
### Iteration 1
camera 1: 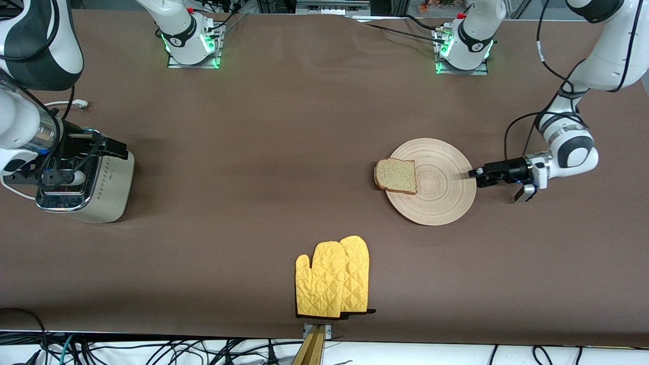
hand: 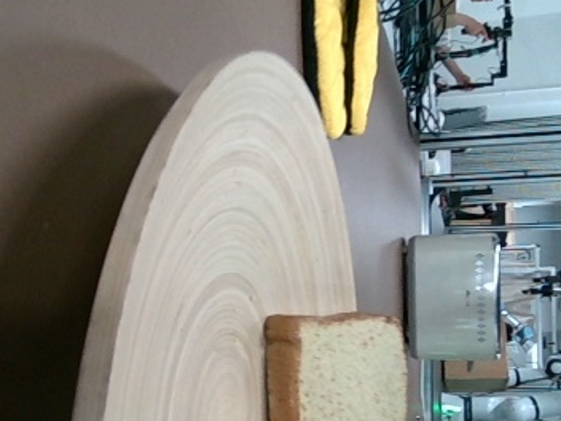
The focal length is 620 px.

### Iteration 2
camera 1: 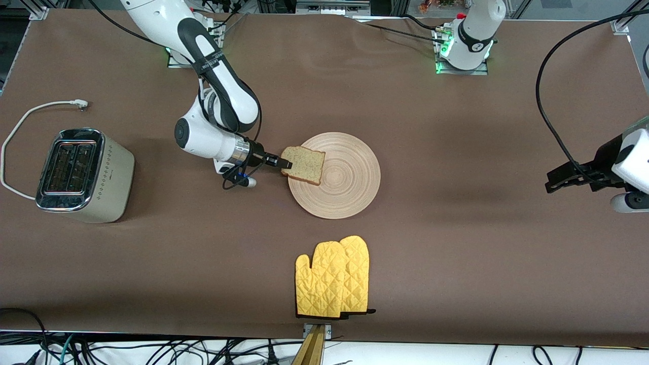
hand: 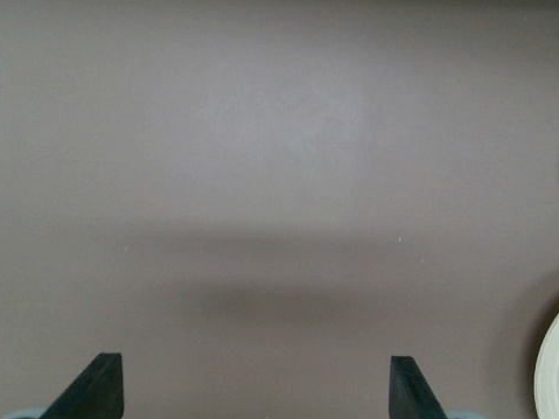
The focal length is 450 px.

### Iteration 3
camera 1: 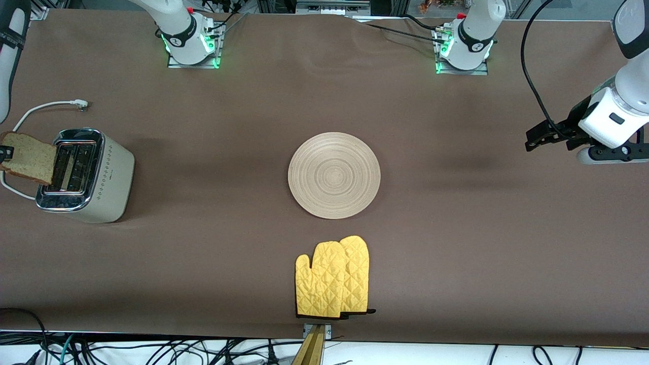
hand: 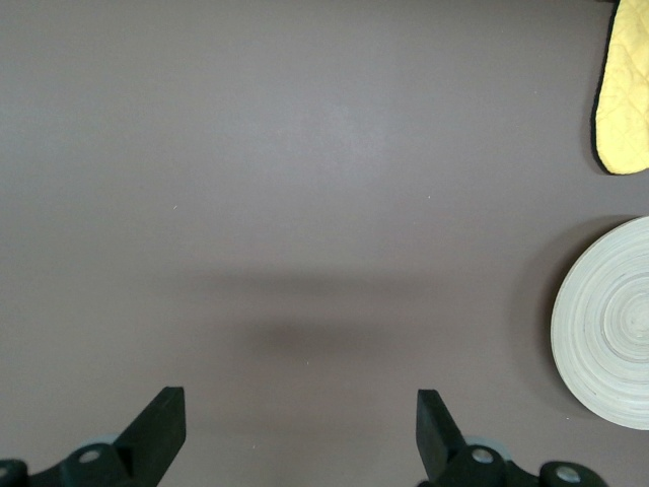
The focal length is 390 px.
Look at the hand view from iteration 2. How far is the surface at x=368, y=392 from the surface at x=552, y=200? 33.5 cm.
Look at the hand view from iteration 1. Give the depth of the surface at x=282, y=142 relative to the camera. 28.2 cm.
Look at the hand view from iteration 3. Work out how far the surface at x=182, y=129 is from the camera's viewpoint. 50.6 cm.
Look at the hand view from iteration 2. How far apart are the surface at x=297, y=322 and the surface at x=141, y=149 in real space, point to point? 28.6 cm.
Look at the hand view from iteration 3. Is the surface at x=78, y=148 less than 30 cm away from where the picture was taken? No.
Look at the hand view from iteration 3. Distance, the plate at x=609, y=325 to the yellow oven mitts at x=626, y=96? 29.9 cm.
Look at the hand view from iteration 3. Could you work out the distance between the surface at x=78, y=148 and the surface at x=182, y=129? 13.8 cm.
